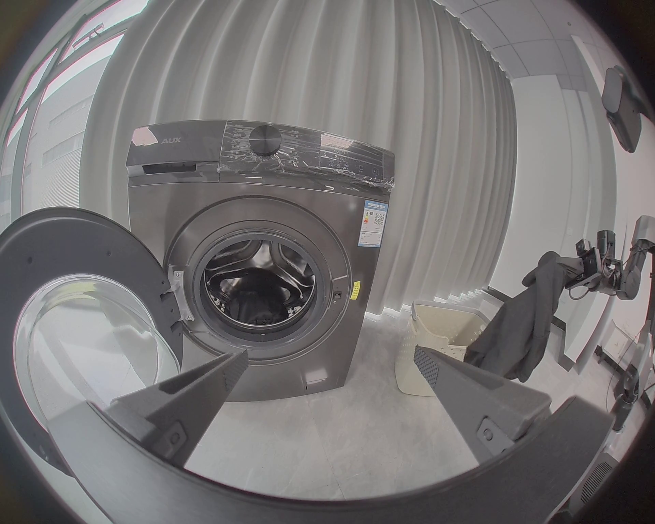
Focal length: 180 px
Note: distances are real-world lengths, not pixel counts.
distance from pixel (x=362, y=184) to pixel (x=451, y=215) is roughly one hundred seven centimetres
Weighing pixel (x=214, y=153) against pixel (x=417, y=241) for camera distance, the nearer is pixel (x=214, y=153).
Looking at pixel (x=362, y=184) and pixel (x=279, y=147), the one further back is pixel (x=362, y=184).
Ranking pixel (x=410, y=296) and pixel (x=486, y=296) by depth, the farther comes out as pixel (x=486, y=296).
